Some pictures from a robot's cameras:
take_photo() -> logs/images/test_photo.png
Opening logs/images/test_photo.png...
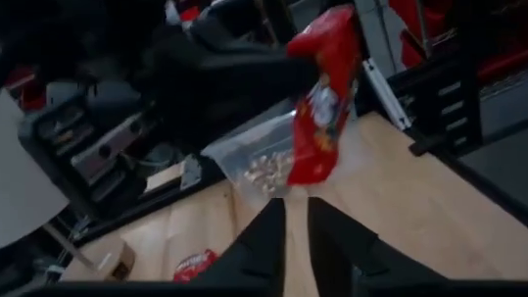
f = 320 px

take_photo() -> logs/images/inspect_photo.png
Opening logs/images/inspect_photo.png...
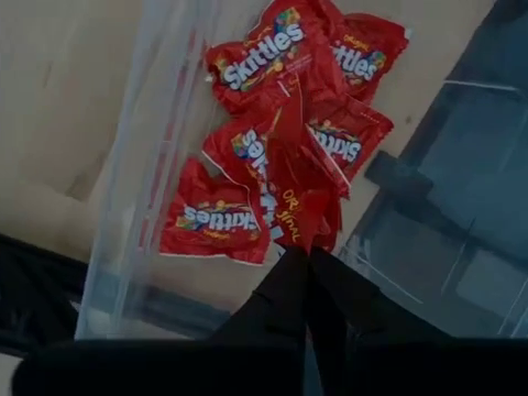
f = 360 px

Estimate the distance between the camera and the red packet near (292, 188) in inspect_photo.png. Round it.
12 centimetres

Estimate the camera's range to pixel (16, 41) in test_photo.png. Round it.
19 centimetres

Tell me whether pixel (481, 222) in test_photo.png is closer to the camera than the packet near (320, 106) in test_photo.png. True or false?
false

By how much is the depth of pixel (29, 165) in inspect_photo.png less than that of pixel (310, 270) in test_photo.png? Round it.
17 centimetres

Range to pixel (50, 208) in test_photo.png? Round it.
46 centimetres

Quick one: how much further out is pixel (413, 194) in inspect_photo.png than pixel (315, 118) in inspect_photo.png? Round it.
6 centimetres

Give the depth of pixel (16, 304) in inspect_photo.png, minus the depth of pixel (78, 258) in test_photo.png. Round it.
-35 centimetres

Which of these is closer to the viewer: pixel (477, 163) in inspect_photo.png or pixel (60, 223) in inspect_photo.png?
pixel (60, 223) in inspect_photo.png

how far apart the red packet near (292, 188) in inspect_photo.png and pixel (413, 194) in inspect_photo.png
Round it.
22 centimetres

